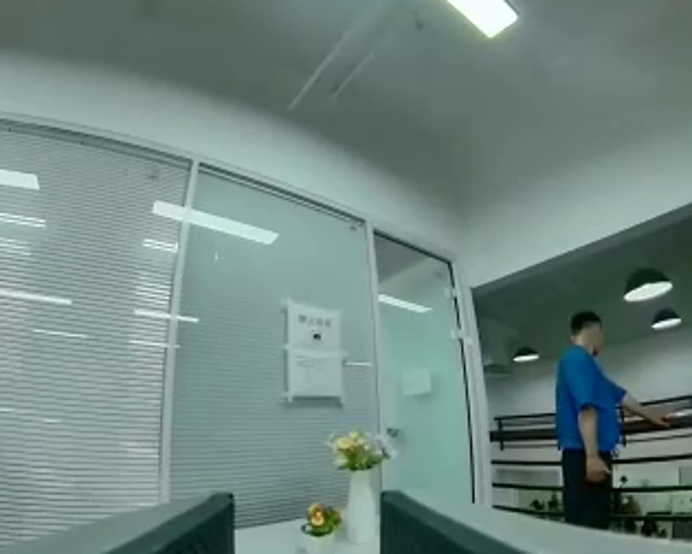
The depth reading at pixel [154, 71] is 154cm.
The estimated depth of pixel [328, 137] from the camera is 218cm.
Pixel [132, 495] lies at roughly 85cm from the camera.
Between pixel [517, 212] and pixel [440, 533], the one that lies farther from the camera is pixel [517, 212].
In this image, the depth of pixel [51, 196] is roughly 105cm.
